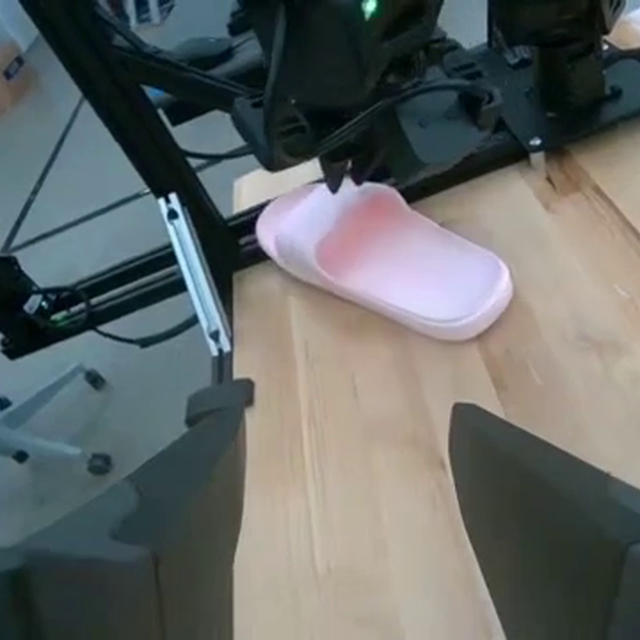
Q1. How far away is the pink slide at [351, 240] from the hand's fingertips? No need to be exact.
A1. Something like 37cm.

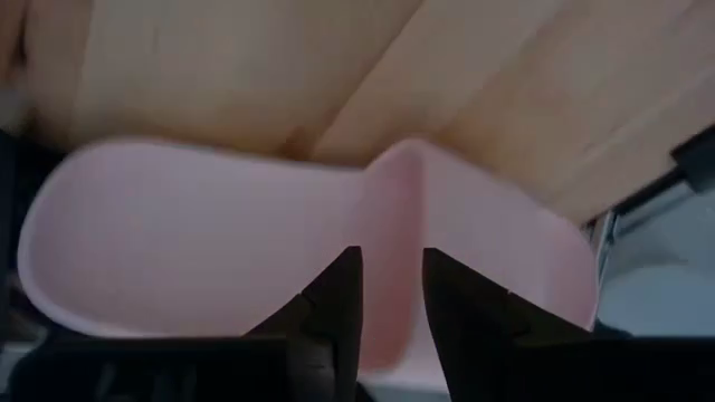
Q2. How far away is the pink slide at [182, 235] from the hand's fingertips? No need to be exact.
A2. Something like 9cm.

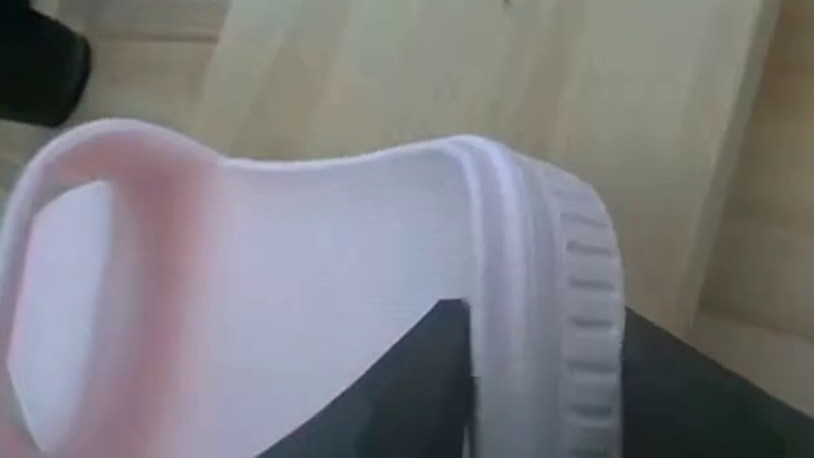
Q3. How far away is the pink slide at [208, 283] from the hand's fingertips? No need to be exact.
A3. Something like 11cm.

